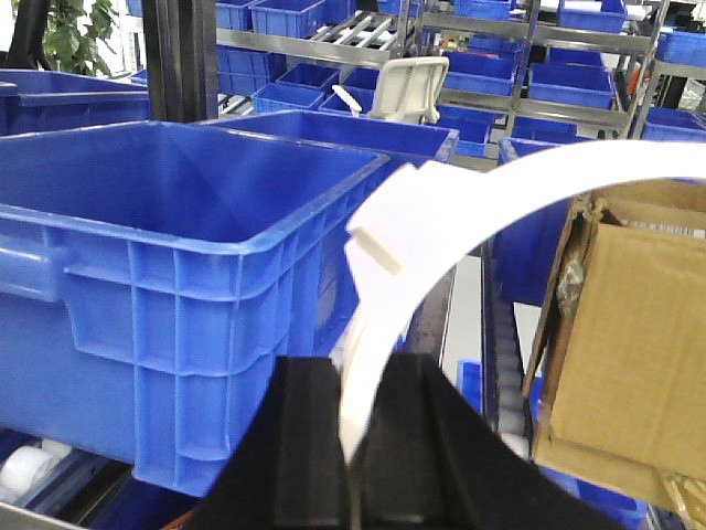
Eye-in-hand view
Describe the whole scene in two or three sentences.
Large blue plastic bins stand on the left, with a brown cardboard box on the right and metal racks holding many more blue bins in the background. A curved white strip sweeps in from the right side toward dark, blurry gripper parts at the bottom. Some green leaves are visible in the upper left corner.
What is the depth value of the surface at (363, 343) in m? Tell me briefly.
0.102 m from the camera.
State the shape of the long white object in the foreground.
It is a long, curved strip that narrows to a point at its lower end.
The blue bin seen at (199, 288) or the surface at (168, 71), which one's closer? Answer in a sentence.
The blue bin seen at (199, 288) is nearer the lens.
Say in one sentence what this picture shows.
The picture shows a storage or work area filled with blue plastic bins on racks, with a cardboard box on the right and a curved white object in front of the camera.
